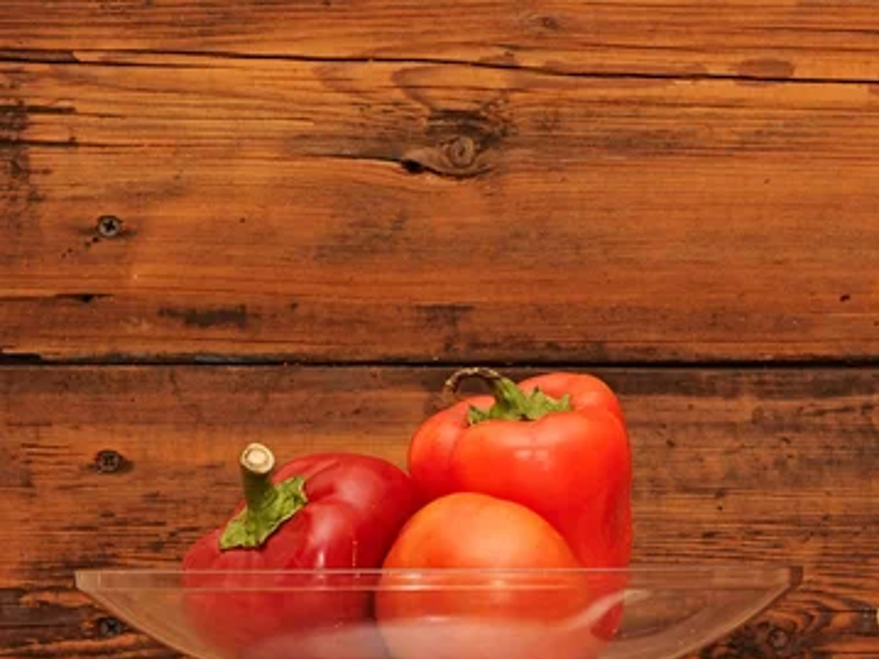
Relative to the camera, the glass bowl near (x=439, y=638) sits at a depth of 98.3 centimeters.
